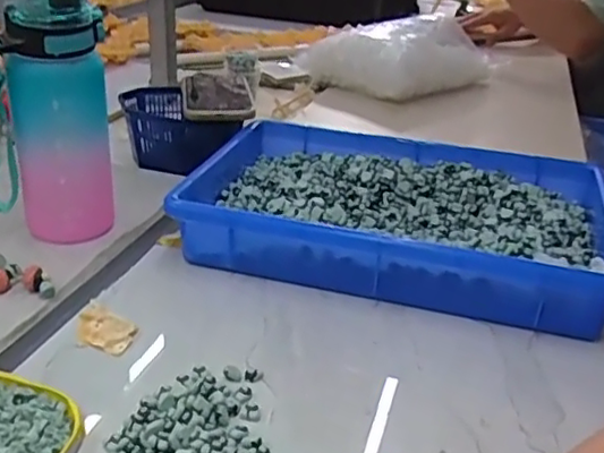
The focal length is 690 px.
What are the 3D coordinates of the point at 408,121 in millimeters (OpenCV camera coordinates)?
(168, -165, 1088)

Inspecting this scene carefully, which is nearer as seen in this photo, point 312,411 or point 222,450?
point 222,450

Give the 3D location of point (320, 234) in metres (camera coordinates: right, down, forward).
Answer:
(0.014, 0.007, 0.540)

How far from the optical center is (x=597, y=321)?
0.516m

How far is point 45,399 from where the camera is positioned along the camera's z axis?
1.386 ft

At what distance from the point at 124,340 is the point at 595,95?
1.294 m

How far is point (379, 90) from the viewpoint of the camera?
112.1cm

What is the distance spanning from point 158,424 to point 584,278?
12.34 inches

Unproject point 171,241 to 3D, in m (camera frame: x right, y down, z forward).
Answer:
(-0.122, 0.014, 0.642)

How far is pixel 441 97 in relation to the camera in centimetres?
115.1

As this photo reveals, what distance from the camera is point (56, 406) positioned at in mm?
418

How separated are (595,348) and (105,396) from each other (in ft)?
1.175

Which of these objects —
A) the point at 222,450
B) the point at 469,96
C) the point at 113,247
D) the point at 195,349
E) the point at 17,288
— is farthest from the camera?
the point at 469,96

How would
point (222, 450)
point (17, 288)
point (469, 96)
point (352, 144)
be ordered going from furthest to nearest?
point (469, 96) > point (352, 144) > point (17, 288) > point (222, 450)

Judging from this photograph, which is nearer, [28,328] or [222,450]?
[222,450]

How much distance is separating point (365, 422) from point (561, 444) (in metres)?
0.121

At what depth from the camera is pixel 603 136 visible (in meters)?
1.321

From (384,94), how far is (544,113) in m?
0.299

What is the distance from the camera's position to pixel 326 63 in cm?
114.9

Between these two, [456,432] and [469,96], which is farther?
[469,96]

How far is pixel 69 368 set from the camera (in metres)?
0.462

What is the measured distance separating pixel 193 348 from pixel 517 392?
226mm

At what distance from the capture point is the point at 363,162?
0.710 m
